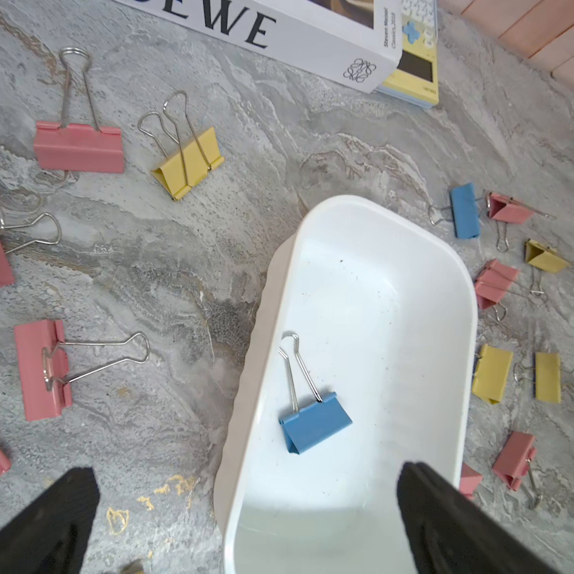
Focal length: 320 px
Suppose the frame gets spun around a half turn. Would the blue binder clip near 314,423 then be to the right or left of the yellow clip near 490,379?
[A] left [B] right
[B]

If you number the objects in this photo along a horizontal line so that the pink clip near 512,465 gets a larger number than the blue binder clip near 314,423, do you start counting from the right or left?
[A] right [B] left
[B]

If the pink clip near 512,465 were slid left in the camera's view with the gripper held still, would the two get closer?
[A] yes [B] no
[A]

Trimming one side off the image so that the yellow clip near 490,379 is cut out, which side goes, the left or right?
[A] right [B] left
[A]

